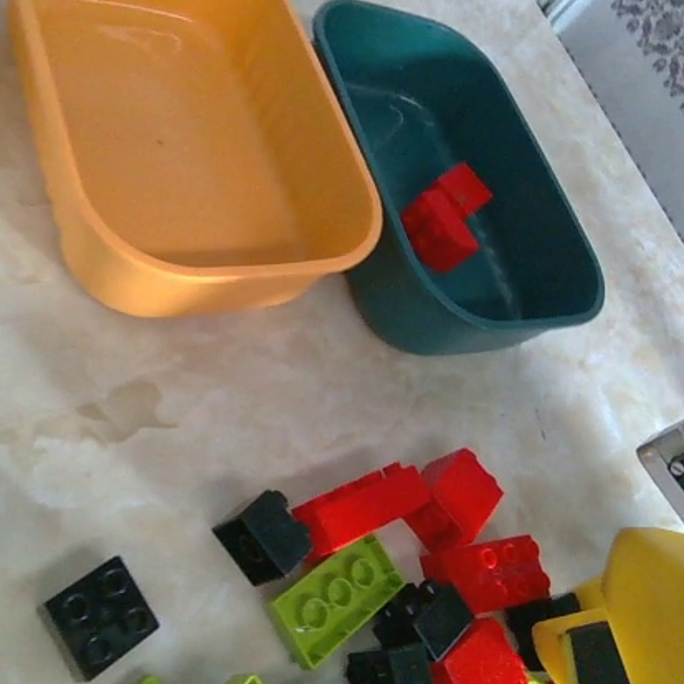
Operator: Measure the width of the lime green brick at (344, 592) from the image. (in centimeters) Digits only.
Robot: 3.1
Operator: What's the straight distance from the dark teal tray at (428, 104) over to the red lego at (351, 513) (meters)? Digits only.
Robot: 0.345
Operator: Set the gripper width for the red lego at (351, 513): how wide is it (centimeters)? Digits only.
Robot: 2.3
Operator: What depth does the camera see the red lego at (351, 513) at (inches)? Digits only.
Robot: 11.3
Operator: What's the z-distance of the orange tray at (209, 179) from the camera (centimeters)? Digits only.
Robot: 37.9
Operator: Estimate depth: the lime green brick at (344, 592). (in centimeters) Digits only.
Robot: 29.4
